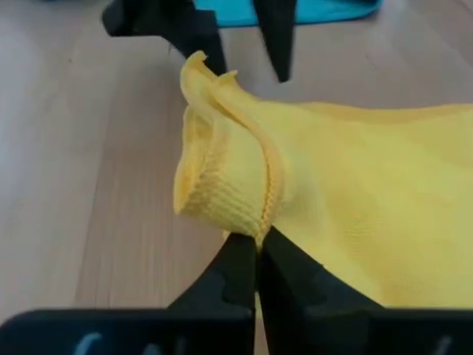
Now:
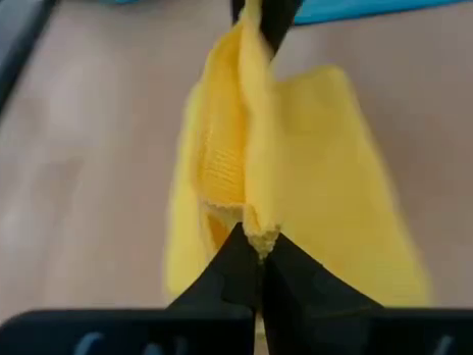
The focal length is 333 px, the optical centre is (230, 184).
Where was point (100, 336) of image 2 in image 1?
on the gripper
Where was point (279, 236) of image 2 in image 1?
on the gripper
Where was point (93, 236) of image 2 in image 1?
out of view
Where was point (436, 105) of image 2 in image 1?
[305, 91]
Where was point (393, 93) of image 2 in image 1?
[274, 81]
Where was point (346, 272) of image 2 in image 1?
[215, 203]
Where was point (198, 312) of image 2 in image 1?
on the gripper
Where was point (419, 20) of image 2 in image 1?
[301, 34]
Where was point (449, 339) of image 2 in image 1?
on the gripper
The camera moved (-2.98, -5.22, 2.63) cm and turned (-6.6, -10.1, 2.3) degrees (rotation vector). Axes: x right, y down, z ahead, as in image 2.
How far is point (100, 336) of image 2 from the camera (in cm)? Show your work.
Same point in image 1: it moves with the camera, so can't triangulate
Depth by eye ≈ 3.5 cm
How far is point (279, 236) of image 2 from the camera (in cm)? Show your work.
Same point in image 1: it moves with the camera, so can't triangulate
Depth by eye ≈ 9.2 cm
